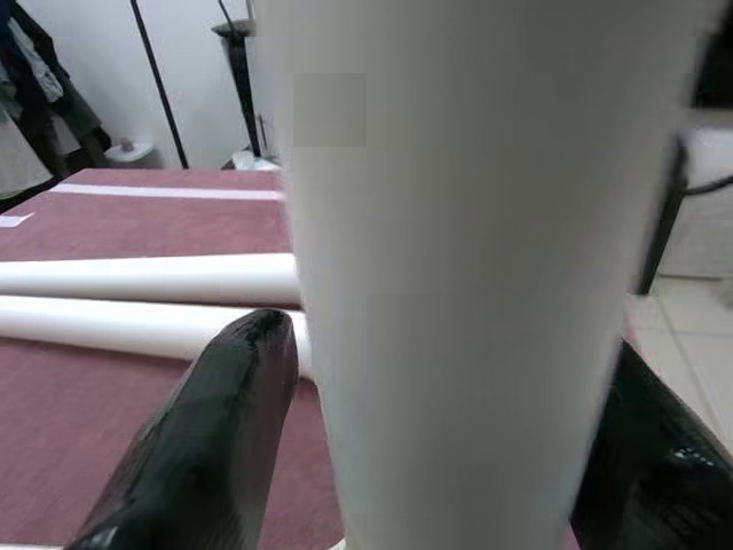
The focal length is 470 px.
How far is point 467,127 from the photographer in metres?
0.060

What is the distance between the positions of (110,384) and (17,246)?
0.309 m

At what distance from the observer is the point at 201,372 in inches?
2.68

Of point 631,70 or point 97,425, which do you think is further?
point 97,425

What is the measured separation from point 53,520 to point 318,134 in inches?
10.32

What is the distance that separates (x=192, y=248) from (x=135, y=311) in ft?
0.457

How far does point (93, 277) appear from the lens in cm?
37.4

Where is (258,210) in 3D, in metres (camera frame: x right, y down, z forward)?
(-0.119, -0.069, 0.492)

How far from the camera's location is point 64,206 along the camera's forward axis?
57.6 centimetres

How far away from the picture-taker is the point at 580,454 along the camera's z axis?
65 millimetres

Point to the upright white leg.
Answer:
(481, 264)

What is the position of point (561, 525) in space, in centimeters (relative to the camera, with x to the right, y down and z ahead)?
(2.8, 3.7, 6.9)

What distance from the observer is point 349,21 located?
61 millimetres

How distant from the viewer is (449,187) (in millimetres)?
62

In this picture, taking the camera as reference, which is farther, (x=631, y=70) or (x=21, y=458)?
(x=21, y=458)

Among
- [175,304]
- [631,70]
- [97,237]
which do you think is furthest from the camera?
[97,237]

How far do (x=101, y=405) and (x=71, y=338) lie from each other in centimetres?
7.1

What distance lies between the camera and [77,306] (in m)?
0.340
